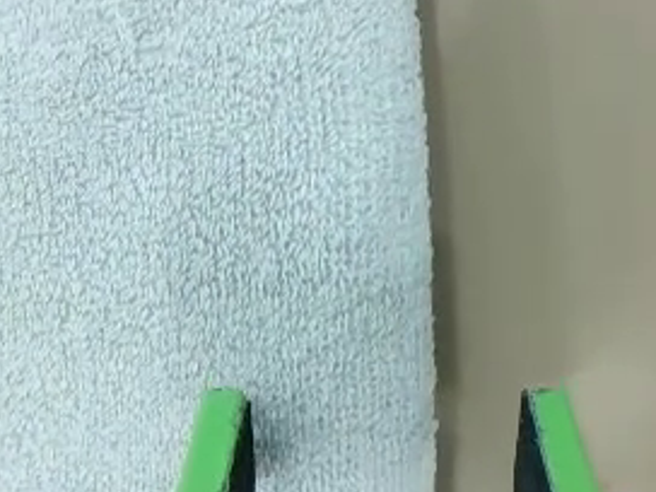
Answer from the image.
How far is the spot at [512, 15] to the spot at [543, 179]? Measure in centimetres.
about 3.2 cm
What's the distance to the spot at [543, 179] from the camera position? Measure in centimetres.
about 16.6 cm
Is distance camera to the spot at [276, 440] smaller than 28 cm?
yes
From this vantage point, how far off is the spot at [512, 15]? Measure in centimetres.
about 15.9 cm
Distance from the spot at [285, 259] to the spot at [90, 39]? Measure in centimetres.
about 5.7 cm
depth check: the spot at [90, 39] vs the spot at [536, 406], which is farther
the spot at [90, 39]
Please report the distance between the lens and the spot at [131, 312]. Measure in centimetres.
about 17.2 cm
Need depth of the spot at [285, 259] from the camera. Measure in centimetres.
about 16.5 cm
